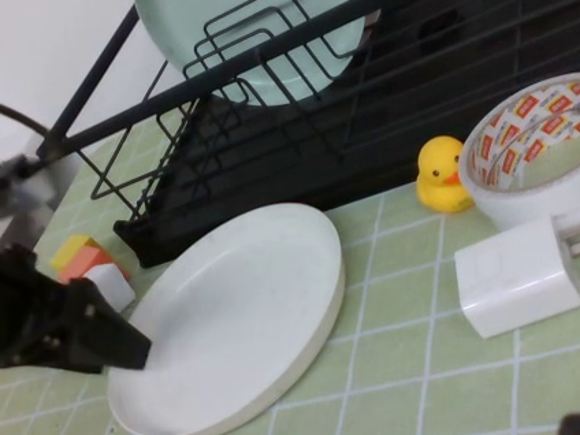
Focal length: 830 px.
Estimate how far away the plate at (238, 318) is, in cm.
53.2
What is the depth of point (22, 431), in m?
0.618
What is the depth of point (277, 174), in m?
0.608
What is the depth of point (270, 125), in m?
0.665
